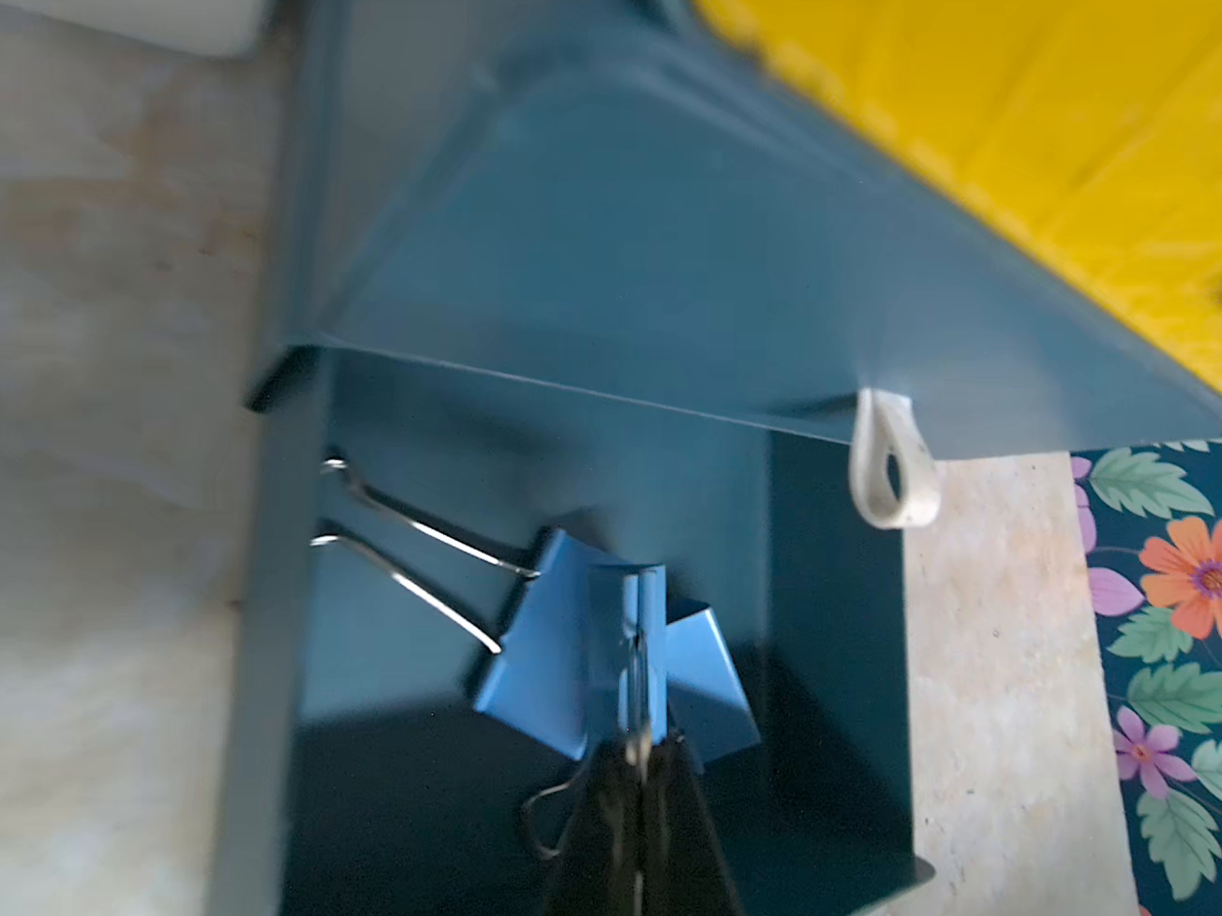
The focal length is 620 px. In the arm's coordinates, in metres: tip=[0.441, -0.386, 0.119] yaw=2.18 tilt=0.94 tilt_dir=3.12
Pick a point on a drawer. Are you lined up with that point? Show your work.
Drawer: at (376, 864)
Going straight down, the gripper lands at: (422, 687)
Error right in the image ≈ -0.007 m
Error up in the image ≈ -0.039 m
Image right, in the arm's axes = (cos(yaw), sin(yaw)) = (cos(2.18), sin(2.18)) = (-0.572, 0.820)
Image up, in the arm's axes = (-sin(yaw), cos(yaw)) = (-0.820, -0.572)
Move = error right * image right + error up * image up = -0.007 * (-0.572, 0.820) + (-0.039) * (-0.820, -0.572) = (0.036, 0.017) m
New position = tip + move = (0.441, -0.386) + (0.036, 0.017) = (0.477, -0.369) m
Length of the move = sqrt(0.036^2 + 0.017^2) = 0.040 m
Lined up (within 0.02 m)? 0.040 >= 0.02, so no
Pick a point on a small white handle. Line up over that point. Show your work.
Small white handle: at (885, 433)
Going straight down, the gripper lands at: (422, 687)
Error right in the image ≈ 0.036 m
Error up in the image ≈ 0.050 m
Image right, in the arm's axes = (cos(yaw), sin(yaw)) = (cos(2.18), sin(2.18)) = (-0.572, 0.820)
Image up, in the arm's axes = (-sin(yaw), cos(yaw)) = (-0.820, -0.572)
Move = error right * image right + error up * image up = 0.036 * (-0.572, 0.820) + 0.050 * (-0.820, -0.572) = (-0.062, 0.001) m
New position = tip + move = (0.441, -0.386) + (-0.062, 0.001) = (0.379, -0.385) m
Length of the move = sqrt((-0.062)^2 + 0.001^2) = 0.062 m
Lined up before moving (within 0.02 m)? 0.062 >= 0.02, so no
